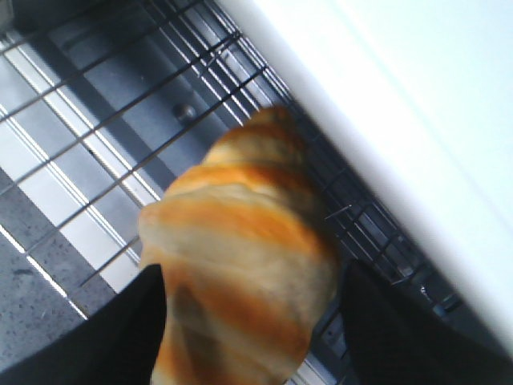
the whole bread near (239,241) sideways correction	0.7 centimetres left.
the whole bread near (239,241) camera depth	12.4 centimetres.
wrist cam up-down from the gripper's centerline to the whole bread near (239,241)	1.1 centimetres up.
